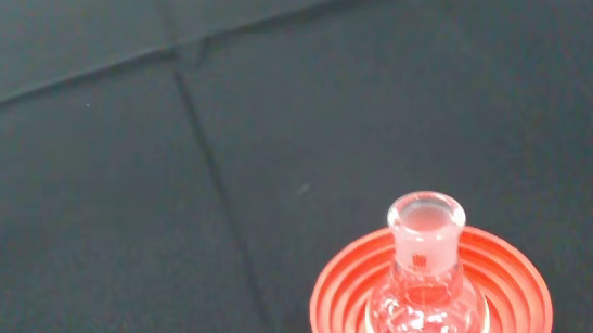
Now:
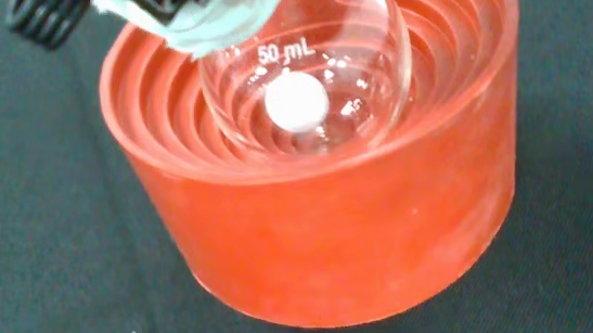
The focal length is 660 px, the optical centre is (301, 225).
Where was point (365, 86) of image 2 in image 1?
out of view
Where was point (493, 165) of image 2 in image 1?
out of view
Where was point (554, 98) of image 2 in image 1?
[568, 329]
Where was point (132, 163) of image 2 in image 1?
out of view
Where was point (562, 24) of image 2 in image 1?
[576, 272]
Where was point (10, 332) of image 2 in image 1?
out of view
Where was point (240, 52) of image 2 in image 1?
[393, 315]
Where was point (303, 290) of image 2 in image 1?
out of view
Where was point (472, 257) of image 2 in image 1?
out of view
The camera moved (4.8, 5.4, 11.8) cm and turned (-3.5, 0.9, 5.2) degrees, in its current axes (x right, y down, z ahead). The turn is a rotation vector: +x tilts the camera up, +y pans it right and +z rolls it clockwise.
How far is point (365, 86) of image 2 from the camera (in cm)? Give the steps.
Same point in image 1: out of view, so can't triangulate
Depth ~ 14.5 cm
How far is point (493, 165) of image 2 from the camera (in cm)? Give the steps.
Same point in image 1: out of view, so can't triangulate
Depth ~ 14.3 cm
